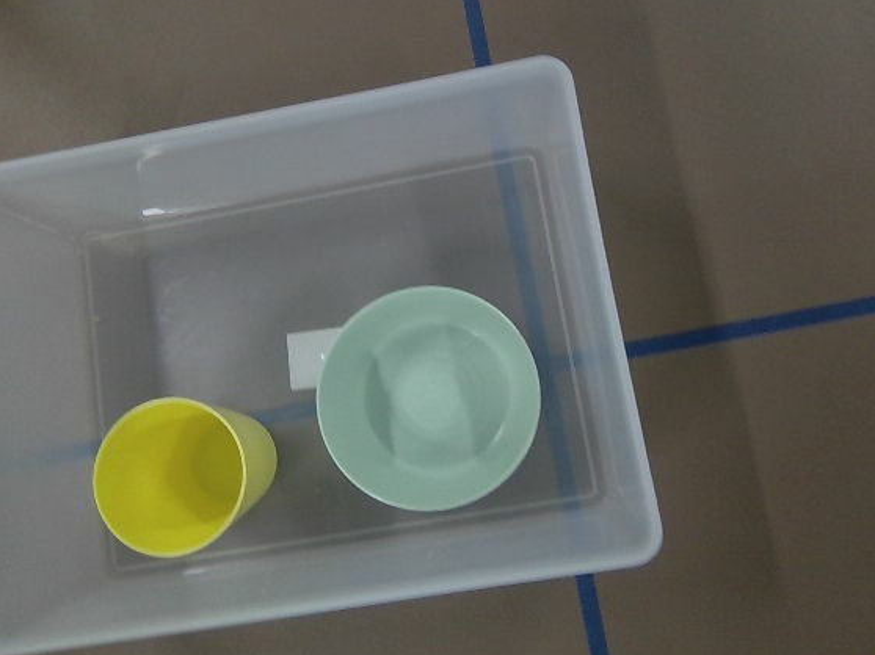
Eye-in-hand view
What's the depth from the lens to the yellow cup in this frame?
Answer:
426 mm
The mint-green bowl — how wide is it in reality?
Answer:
120 mm
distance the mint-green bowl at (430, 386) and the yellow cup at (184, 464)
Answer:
150 mm
